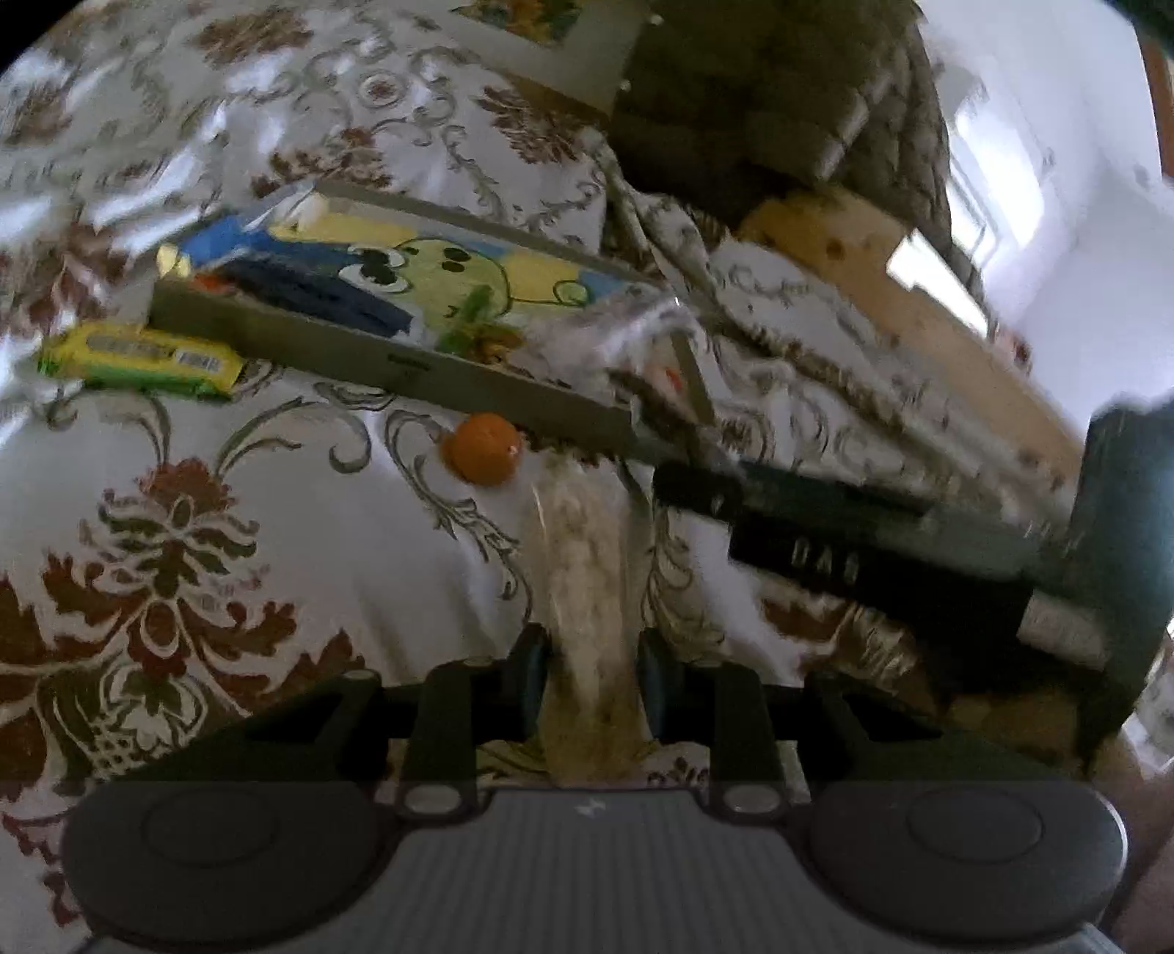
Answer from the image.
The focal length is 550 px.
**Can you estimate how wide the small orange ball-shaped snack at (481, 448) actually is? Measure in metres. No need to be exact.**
approx. 0.04 m

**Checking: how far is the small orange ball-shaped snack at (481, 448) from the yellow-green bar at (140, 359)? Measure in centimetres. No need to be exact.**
approx. 18 cm

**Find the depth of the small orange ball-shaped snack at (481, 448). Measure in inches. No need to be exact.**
approx. 10 in

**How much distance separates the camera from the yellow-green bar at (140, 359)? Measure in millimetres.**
approx. 184 mm

